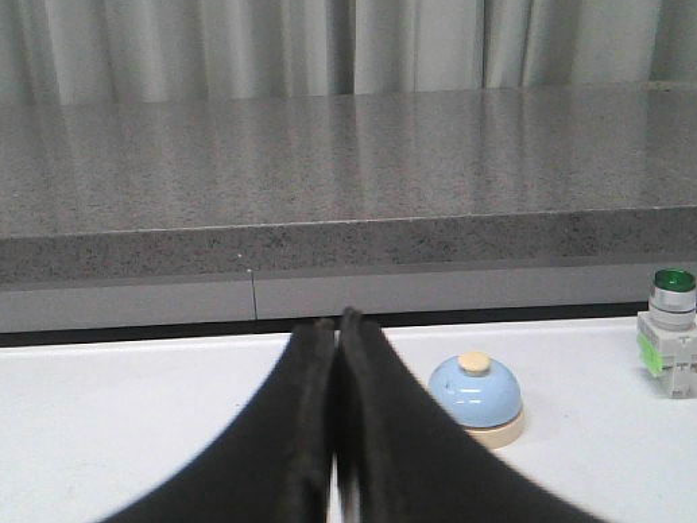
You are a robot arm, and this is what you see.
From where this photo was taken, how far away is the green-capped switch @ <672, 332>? about 44.0 centimeters
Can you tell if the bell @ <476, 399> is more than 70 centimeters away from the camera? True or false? false
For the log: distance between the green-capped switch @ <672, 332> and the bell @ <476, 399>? about 14.0 centimeters
